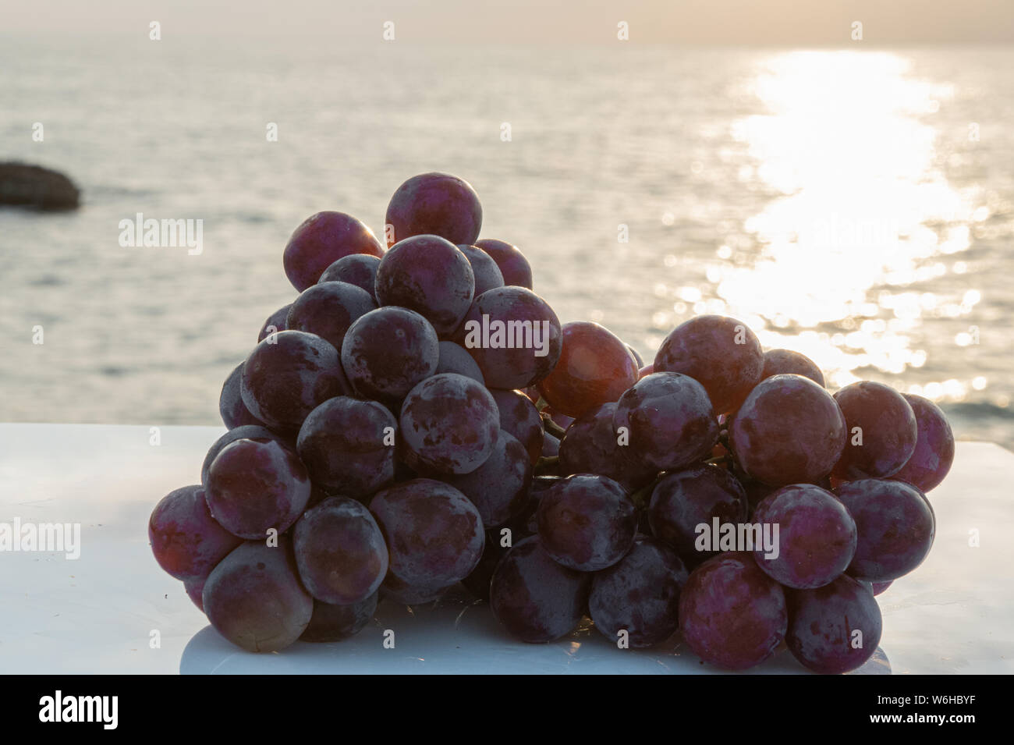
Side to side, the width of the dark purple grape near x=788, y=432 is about 1 inch.
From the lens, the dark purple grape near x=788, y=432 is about 13 inches away.
